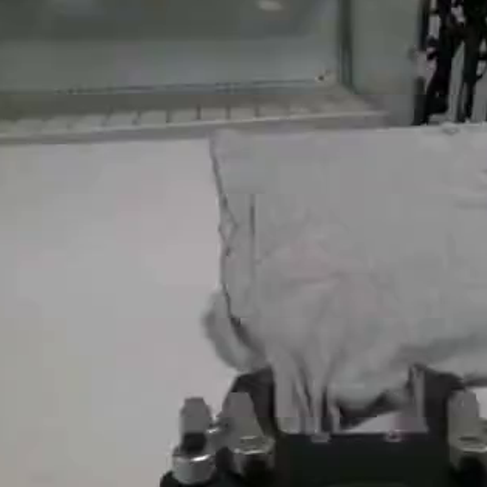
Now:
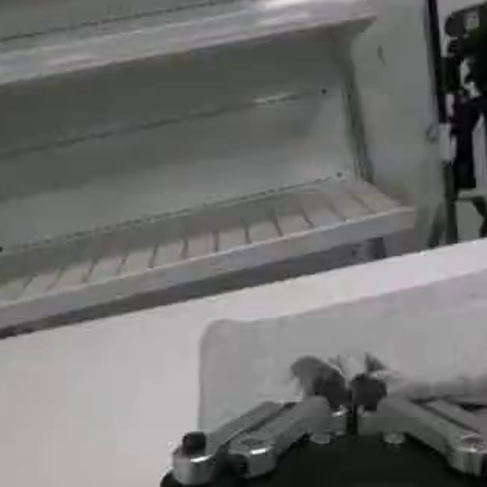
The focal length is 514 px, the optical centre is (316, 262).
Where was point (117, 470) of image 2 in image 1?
[118, 222]
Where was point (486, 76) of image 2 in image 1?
[473, 4]
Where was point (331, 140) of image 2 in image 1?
[319, 42]
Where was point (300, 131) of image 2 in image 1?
[291, 27]
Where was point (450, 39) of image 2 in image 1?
out of view
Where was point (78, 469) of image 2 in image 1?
[86, 219]
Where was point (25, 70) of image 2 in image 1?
out of view
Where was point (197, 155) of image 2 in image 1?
[188, 33]
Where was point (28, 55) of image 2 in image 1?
out of view
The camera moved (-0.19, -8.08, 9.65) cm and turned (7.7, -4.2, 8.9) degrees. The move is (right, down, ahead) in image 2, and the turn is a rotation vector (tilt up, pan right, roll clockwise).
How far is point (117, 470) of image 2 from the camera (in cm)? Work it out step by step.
Match in image 1: (118, 222)
Lens distortion: small
Without the rotation = (118, 222) rotated by (-7.7, 4.2, -8.9) degrees = (161, 319)
Shift in y = 319 - 470 = -151 px
Pixels from centre = 319 - 262 = 57 px
Depth = (focal length × move down - pixels from centre × move ahead) / shift = (514 × (-8.08) - 57 × 9.65) / (-151) = (-4153.12 - 550.05) / (-151) = -4703.17 / (-151) = 31.1 cm
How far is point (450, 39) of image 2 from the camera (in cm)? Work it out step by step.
Match in image 1: out of view, so can't triangulate
Depth ≈ 113.2 cm
